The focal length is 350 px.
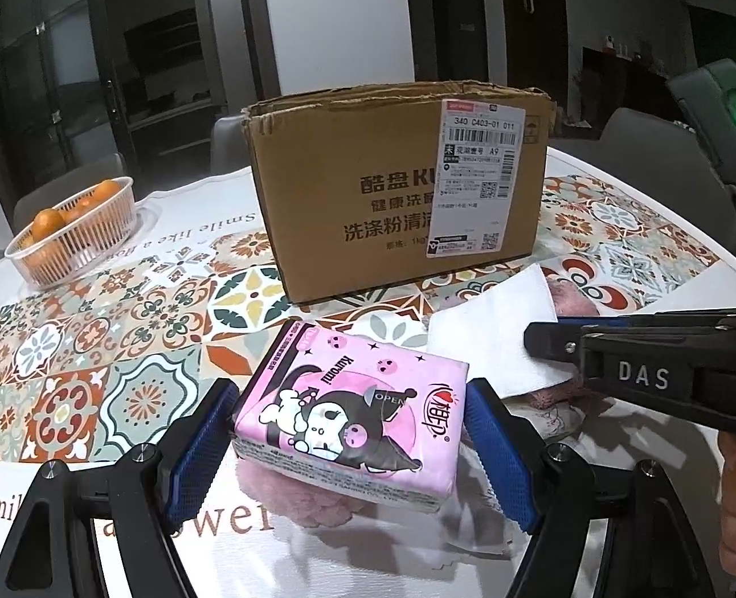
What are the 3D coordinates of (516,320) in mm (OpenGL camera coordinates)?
(82, -12, -181)

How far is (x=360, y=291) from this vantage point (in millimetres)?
286

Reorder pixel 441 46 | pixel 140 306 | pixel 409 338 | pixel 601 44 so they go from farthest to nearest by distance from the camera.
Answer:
pixel 441 46 → pixel 601 44 → pixel 140 306 → pixel 409 338

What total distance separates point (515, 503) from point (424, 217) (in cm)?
21.3

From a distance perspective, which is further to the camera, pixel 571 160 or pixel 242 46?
pixel 242 46

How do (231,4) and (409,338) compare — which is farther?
(231,4)

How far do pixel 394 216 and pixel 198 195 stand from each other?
17.25 inches

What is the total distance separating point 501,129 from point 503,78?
256.9 cm

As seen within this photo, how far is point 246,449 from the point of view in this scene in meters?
0.099

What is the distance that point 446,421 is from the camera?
0.331 ft

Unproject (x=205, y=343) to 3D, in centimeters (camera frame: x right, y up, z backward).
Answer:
(-12.5, -3.5, -25.0)

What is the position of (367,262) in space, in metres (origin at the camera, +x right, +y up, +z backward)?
(-0.001, 0.027, -0.264)

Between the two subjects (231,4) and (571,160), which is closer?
(571,160)

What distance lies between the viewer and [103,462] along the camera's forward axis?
163mm

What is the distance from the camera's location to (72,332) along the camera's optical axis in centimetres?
26.9

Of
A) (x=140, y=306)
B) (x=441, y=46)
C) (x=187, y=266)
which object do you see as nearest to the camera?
(x=140, y=306)

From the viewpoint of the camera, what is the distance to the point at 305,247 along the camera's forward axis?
0.242 m

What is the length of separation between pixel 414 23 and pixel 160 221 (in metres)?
3.574

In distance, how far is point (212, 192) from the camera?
1.741 feet

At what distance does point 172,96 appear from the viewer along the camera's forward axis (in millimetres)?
2620

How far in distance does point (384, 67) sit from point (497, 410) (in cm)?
151.5

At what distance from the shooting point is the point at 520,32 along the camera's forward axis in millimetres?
1820

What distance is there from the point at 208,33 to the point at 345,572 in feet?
5.842
